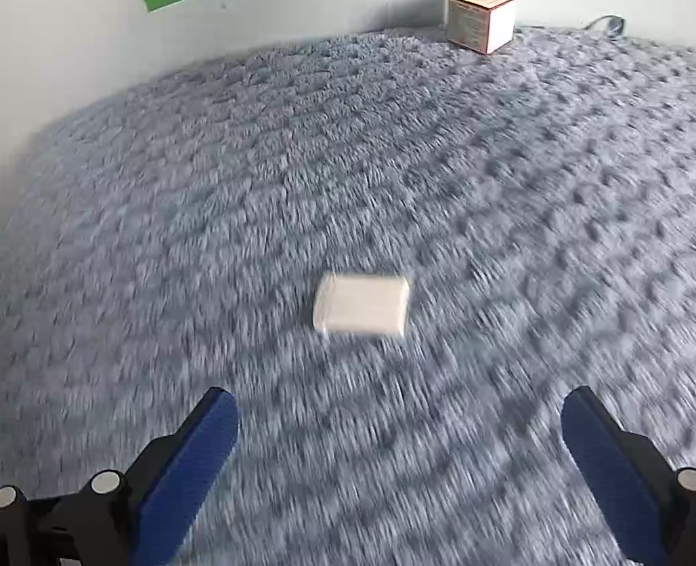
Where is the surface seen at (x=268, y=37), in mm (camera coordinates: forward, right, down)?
(325, -78, -219)

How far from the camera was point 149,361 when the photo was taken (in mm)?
203

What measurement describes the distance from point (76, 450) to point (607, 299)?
298 mm

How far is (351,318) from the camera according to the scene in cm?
19.1

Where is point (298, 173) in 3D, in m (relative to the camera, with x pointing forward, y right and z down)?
(0.244, -0.031, -0.065)

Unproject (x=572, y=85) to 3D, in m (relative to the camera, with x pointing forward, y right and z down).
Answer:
(0.253, 0.163, -0.150)

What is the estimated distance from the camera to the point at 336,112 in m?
0.266

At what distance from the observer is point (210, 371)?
19.4 centimetres

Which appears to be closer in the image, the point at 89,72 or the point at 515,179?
the point at 515,179

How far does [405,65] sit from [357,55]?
0.139 ft

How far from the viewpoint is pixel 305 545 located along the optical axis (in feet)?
0.494

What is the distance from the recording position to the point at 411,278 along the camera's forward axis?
7.87 inches

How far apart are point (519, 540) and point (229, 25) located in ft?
1.369

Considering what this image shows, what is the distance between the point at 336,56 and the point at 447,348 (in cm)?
25.1

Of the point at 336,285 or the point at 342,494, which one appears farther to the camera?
the point at 336,285

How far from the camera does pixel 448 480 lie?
15.4 cm

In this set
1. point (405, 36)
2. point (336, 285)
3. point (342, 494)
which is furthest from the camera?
point (405, 36)

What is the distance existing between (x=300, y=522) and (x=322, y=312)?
97mm

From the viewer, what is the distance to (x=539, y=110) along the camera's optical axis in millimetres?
243

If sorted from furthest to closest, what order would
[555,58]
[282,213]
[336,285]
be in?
1. [555,58]
2. [282,213]
3. [336,285]

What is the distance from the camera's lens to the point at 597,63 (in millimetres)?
264

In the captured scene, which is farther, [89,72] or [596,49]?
[89,72]

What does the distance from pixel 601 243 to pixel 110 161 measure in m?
0.354
